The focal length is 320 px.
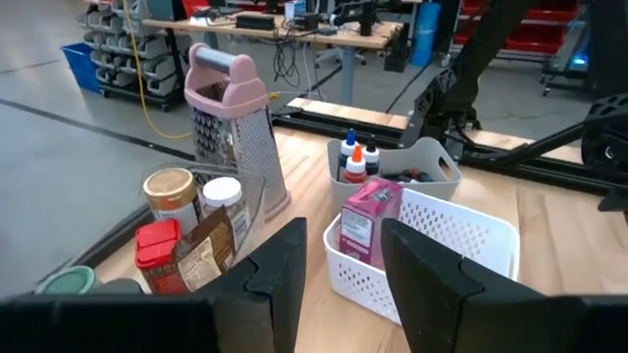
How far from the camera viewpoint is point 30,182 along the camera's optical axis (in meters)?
1.987

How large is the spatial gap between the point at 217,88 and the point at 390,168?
32.0cm

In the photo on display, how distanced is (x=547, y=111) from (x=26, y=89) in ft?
17.013

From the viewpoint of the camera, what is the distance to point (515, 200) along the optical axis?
547 millimetres

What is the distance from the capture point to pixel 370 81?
11.369 ft

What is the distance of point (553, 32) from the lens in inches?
140.75

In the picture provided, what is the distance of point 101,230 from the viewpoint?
1667 millimetres

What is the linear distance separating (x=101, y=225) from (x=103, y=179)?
46.5 cm

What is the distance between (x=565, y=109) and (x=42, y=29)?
7.044 m

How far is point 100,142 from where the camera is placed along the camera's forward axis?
2428 millimetres

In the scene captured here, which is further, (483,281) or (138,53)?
(138,53)

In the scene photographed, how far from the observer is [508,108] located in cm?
297.8

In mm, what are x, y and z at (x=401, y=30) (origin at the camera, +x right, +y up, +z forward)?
(579, 1011, 2150)

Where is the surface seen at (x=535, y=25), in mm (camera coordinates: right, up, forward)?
(2509, 1763, 3609)

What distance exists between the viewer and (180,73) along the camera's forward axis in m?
2.919

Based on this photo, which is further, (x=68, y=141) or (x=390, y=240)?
(x=68, y=141)

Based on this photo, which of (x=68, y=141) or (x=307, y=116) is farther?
(x=68, y=141)
